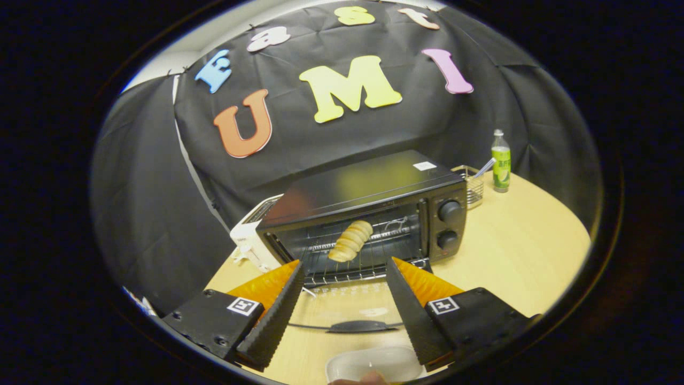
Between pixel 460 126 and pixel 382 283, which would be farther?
pixel 460 126

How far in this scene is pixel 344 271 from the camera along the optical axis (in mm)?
276

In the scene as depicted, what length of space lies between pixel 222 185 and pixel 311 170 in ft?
1.527

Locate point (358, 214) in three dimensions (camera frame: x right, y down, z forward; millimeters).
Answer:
(14, 26, 203)

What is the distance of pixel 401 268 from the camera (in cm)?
12.0

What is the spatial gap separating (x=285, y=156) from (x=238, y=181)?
0.881 feet

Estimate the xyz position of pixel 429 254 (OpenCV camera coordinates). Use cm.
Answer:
(13.6, 11.1, 24.1)

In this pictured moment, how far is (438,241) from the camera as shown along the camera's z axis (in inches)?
8.67

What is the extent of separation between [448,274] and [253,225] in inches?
14.82

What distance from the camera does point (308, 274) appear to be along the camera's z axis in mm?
291

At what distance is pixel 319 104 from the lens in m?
0.548

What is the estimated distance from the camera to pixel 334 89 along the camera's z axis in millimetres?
528

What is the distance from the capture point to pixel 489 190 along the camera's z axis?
0.380 m

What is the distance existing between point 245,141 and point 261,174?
18.3 cm

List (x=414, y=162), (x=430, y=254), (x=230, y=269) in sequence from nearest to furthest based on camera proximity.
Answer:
1. (x=430, y=254)
2. (x=414, y=162)
3. (x=230, y=269)

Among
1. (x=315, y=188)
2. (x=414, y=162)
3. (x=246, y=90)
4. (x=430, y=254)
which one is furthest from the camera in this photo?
(x=246, y=90)

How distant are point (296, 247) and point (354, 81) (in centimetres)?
65.8

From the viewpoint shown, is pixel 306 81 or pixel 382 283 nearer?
pixel 382 283

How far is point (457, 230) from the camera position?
0.207 meters

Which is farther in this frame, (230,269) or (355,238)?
(230,269)

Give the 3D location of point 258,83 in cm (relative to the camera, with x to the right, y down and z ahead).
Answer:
(-37.9, -55.2, 50.5)

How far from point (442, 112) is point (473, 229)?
0.512 metres

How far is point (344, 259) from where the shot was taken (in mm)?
249
